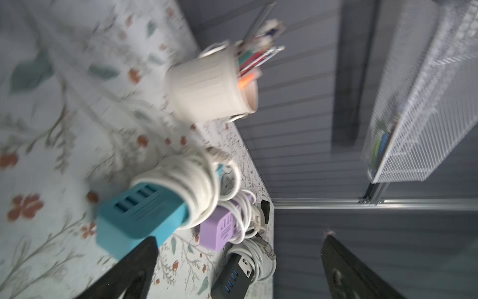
gripper pushed 20 centimetres where it points... still short of the purple power strip located at (218, 229)?
Answer:
Nope.
Can you confirm the black power strip located at (231, 284) lies to the right of the end effector?
Answer:
Nope.
how far left-right is the purple power strip located at (218, 229) relative to the hand
Round it.
Answer:
Left: 3 centimetres.
What distance along the pointing axis separates the jaws from the black power strip located at (231, 284)? Round it.
Answer:
10 centimetres.
